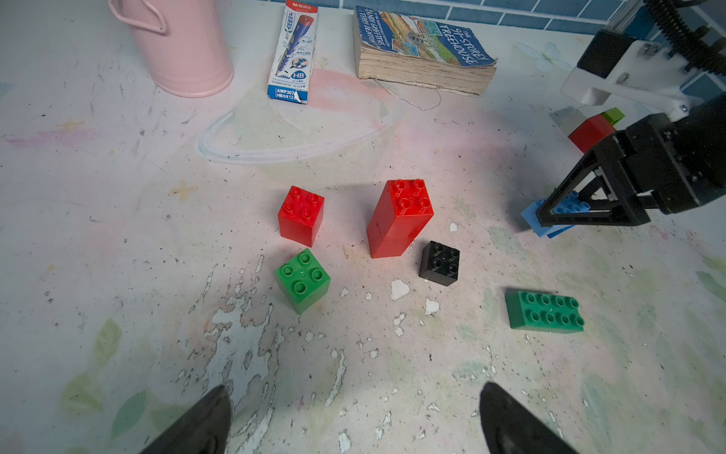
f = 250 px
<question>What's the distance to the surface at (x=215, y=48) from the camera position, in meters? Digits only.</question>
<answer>0.281</answer>
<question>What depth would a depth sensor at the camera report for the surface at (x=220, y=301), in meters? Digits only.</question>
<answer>0.220</answer>
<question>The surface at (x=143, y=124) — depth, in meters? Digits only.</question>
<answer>0.277</answer>
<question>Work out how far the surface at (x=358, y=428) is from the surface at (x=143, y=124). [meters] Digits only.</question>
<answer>0.354</answer>
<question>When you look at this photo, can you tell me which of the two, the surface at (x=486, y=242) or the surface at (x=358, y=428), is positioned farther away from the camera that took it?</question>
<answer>surface at (x=486, y=242)</answer>
